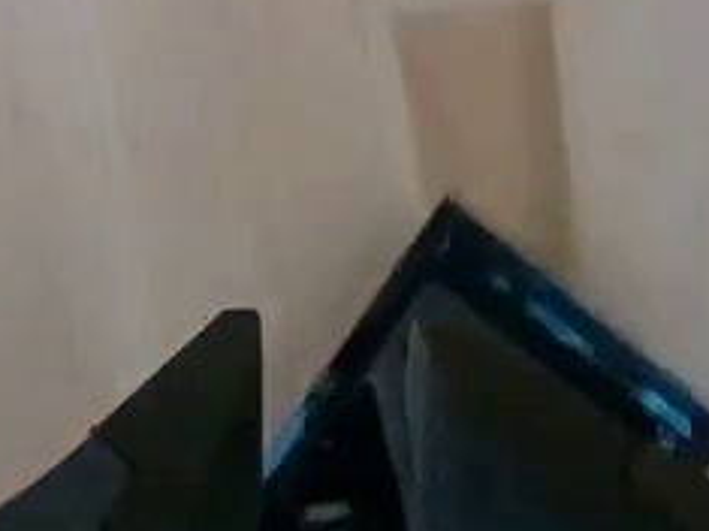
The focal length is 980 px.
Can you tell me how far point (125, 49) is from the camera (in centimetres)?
15.6

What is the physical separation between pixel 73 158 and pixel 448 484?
8.8 cm

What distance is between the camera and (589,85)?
183 mm

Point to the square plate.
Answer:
(502, 432)

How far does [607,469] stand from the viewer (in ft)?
0.240

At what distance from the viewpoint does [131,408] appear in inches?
3.09

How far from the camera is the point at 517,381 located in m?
0.089

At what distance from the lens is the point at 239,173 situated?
161 millimetres

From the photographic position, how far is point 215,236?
0.159 metres

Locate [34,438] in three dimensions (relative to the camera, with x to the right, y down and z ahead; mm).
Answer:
(-49, 27, 149)

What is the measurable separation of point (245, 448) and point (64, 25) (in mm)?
96

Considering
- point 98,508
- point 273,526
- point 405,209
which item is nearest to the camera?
point 98,508

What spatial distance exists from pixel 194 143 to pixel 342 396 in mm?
47

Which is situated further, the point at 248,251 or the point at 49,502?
the point at 248,251

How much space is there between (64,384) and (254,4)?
70mm

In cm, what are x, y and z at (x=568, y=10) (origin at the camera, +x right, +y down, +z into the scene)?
(3.9, -4.8, 18.3)

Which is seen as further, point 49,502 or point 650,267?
point 650,267

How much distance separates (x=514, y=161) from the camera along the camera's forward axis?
177 mm
